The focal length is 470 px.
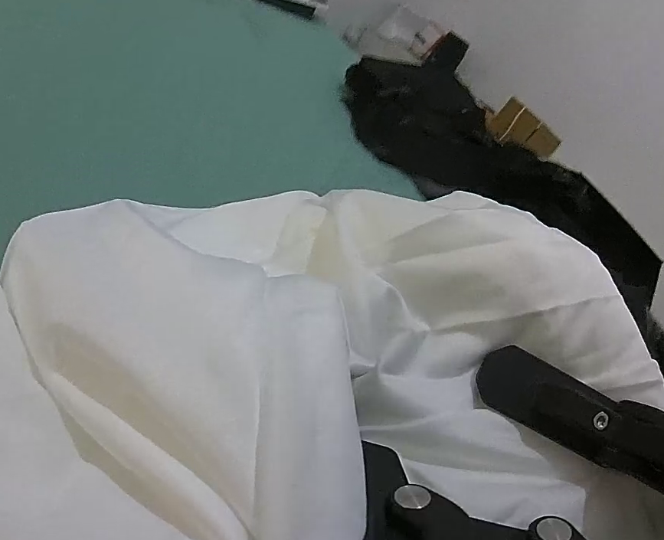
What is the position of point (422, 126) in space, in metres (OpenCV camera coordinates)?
(0.140, -0.216, 0.684)

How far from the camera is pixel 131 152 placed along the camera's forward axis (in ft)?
1.16

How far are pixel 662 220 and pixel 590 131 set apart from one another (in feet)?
1.58

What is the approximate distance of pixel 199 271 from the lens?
0.10 meters

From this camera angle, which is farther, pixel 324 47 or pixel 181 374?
pixel 324 47

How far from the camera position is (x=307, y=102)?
0.69m

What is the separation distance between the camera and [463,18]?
2.17 meters

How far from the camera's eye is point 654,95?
153.4cm

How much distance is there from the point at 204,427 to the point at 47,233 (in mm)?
59

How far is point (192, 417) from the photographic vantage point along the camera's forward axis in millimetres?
80

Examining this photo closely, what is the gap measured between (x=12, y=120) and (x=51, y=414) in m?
0.33

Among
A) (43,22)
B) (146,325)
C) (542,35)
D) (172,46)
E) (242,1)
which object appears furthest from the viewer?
(542,35)

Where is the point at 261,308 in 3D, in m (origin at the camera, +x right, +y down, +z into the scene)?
(-0.015, 0.008, 0.102)

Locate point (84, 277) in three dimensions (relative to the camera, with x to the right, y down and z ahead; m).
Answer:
(-0.052, 0.001, 0.091)

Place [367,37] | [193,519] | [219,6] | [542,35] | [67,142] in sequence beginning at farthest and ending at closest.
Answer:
[367,37] > [542,35] > [219,6] > [67,142] > [193,519]

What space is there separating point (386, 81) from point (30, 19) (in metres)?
0.55

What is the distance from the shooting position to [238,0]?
1057 millimetres

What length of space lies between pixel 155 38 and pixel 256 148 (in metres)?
0.27

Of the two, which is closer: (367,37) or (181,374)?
(181,374)

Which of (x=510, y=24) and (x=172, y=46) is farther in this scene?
(x=510, y=24)

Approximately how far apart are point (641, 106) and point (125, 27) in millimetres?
1923

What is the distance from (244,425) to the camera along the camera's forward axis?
0.272 ft

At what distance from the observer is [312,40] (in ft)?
3.55
